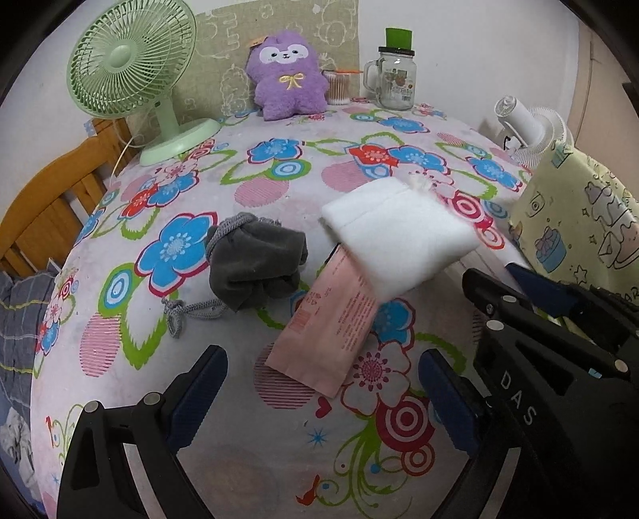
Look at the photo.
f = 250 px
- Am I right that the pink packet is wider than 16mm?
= Yes
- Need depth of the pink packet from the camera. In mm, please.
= 117
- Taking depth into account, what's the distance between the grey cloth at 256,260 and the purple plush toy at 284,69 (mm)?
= 403
